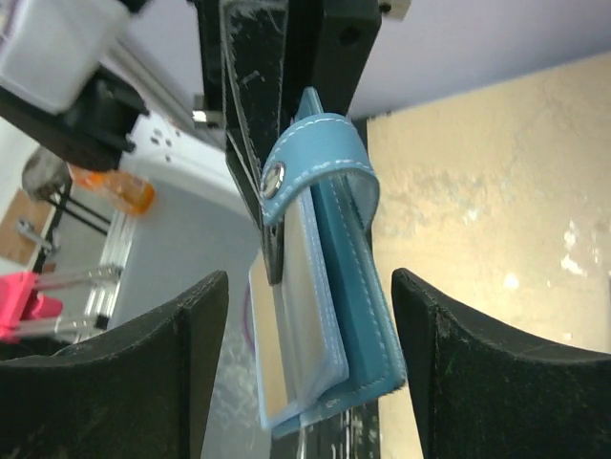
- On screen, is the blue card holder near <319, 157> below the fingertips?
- No
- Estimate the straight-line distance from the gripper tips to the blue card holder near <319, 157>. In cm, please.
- Roughly 6.3 centimetres
